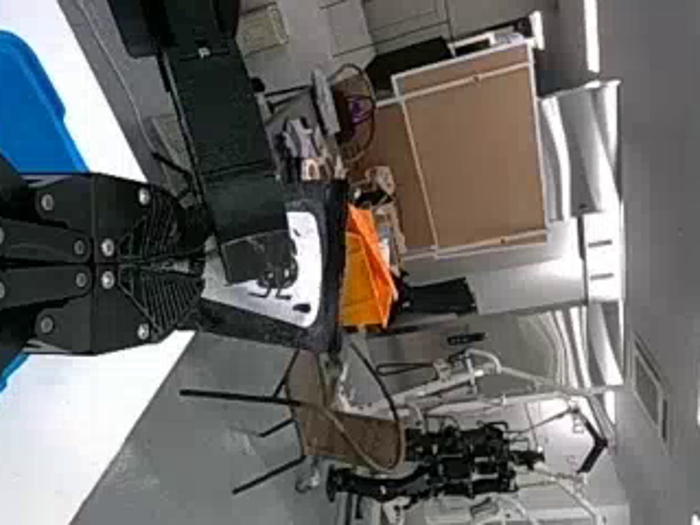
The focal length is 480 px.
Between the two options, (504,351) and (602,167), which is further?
(504,351)

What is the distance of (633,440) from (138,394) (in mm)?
6130

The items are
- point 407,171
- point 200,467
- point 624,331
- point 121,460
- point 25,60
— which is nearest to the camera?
point 25,60

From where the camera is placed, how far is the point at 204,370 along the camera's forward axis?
2.071 metres

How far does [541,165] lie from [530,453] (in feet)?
6.343

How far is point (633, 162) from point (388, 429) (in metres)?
3.496

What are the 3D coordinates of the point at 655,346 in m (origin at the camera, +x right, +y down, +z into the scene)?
(2.836, 0.784, 4.387)

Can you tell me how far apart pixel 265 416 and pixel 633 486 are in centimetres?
521.6

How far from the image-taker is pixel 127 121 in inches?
73.37

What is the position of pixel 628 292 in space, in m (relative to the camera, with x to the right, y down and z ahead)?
(2.817, 0.299, 4.773)

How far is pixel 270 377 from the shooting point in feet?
8.586

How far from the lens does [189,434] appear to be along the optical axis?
74.35 inches

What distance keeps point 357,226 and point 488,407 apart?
12.136ft

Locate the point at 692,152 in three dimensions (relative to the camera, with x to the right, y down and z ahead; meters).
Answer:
(2.339, -0.757, 3.216)

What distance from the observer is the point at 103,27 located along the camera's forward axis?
183.8cm

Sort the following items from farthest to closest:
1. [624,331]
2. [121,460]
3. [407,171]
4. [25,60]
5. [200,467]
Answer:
[624,331] → [407,171] → [200,467] → [121,460] → [25,60]

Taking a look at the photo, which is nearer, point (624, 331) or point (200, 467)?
point (200, 467)

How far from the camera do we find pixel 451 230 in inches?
144.42

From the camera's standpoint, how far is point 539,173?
11.104 ft

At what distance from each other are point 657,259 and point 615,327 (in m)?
0.995

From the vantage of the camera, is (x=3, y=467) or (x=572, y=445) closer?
(x=3, y=467)

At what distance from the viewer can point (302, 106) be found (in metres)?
1.521

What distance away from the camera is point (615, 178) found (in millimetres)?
4140
